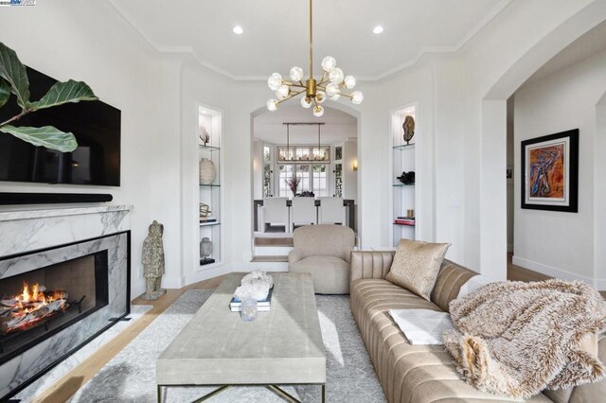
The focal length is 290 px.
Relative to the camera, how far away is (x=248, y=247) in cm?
474

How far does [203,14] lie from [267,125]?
17.3ft

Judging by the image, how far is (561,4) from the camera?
91.3 inches

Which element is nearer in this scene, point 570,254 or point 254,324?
point 254,324

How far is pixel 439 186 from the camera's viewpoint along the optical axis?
3877 millimetres

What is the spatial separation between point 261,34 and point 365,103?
6.78 feet

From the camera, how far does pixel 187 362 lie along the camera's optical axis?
134 cm

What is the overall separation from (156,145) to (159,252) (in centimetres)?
144

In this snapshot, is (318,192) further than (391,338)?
Yes

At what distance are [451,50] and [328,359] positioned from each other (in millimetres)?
3897

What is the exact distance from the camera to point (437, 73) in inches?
153

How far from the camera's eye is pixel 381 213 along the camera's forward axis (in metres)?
4.67

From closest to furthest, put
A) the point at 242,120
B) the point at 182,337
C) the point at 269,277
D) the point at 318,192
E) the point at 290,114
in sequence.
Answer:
1. the point at 182,337
2. the point at 269,277
3. the point at 242,120
4. the point at 290,114
5. the point at 318,192

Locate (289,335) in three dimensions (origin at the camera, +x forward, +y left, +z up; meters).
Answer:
(1.59, 0.08, -0.74)

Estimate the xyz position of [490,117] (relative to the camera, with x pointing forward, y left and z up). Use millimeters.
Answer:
(3516, -2294, 1028)

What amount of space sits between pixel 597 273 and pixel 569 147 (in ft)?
5.68

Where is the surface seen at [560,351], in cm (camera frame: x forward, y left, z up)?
(107, -96, -56)

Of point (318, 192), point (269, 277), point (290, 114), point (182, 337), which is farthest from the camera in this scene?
point (318, 192)

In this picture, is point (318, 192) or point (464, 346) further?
point (318, 192)

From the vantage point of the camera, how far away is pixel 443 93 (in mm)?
3900

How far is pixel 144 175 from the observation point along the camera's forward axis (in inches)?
145

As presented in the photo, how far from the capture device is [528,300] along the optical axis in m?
1.35

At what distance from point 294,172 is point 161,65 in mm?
7307
